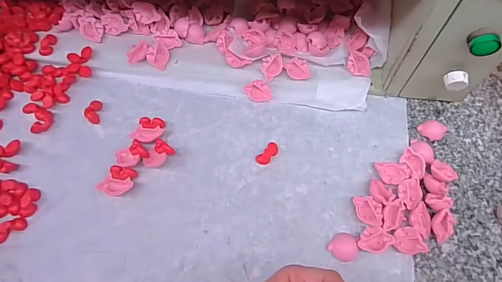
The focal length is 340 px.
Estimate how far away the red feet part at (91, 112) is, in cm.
43.7
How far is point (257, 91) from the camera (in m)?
0.450
